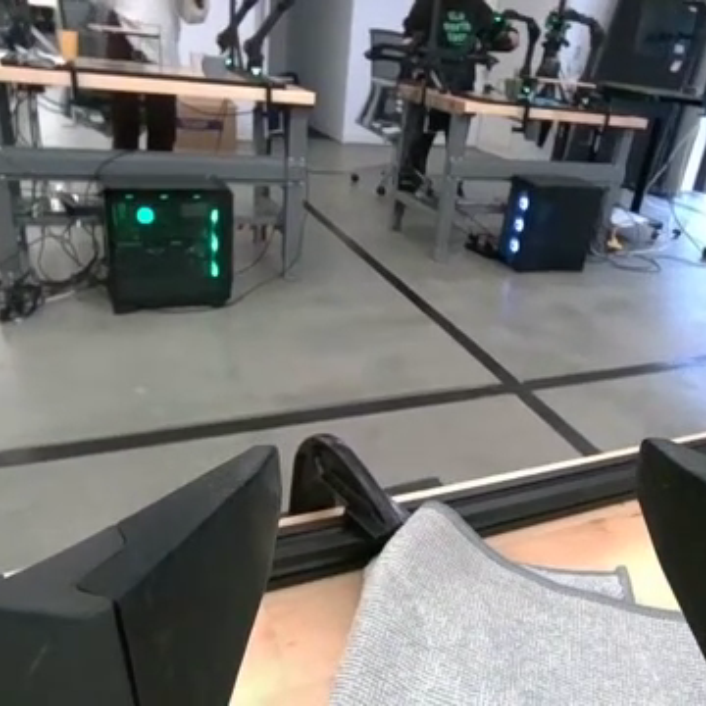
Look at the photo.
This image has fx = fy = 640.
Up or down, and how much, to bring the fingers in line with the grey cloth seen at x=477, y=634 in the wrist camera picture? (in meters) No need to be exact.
0.14 meters down.

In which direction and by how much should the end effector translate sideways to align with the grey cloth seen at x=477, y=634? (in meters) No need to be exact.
0.02 meters right.

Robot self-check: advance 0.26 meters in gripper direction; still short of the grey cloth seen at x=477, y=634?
Nope.

